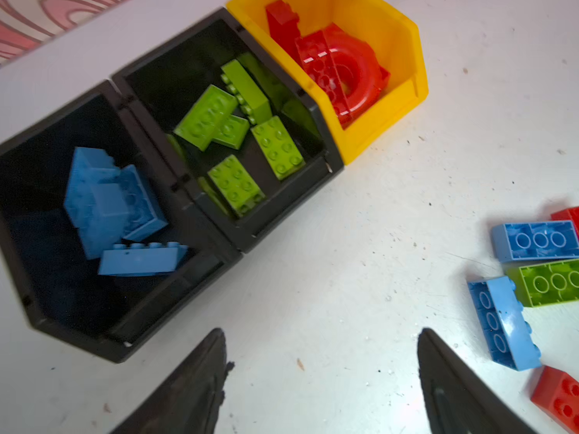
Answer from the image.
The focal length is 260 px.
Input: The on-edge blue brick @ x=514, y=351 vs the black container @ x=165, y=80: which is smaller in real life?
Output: The on-edge blue brick.
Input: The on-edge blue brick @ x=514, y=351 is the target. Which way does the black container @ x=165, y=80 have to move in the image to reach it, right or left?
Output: Right.
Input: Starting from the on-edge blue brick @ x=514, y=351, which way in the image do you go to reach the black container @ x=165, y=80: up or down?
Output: Up.
